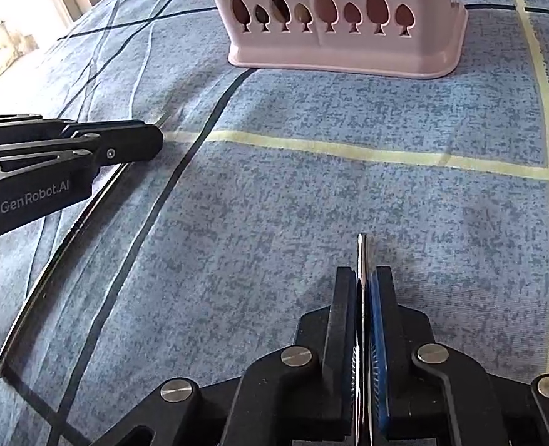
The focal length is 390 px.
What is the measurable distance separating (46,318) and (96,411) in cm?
5.8

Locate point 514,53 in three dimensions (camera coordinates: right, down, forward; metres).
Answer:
(0.130, -0.094, 0.168)

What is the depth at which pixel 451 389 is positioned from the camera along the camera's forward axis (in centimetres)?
6.4

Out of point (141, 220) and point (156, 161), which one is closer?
point (141, 220)

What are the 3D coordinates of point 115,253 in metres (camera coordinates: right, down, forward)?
(-0.075, 0.015, 0.170)

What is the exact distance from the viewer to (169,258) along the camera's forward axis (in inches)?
6.26

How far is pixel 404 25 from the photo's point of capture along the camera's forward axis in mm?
165

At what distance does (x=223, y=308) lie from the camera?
0.139 meters

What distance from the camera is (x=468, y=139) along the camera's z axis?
0.476ft

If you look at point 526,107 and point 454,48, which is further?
point 454,48

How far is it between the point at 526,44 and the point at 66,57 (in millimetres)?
436

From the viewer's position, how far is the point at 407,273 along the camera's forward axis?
0.406 ft

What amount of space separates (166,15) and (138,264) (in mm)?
276

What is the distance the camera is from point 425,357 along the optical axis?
75 millimetres

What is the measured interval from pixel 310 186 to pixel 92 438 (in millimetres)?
140

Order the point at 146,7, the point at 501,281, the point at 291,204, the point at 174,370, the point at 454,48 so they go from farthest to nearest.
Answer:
the point at 146,7 → the point at 454,48 → the point at 291,204 → the point at 174,370 → the point at 501,281

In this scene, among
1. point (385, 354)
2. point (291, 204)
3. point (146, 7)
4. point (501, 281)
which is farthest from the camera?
point (146, 7)

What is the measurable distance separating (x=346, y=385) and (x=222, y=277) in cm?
8.0

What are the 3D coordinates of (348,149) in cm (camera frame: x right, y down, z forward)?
(3.2, -3.2, 16.3)

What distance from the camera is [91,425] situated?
0.126 metres

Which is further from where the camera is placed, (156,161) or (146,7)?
(146,7)

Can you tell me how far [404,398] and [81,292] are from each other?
0.150 metres

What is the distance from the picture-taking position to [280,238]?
0.148 metres
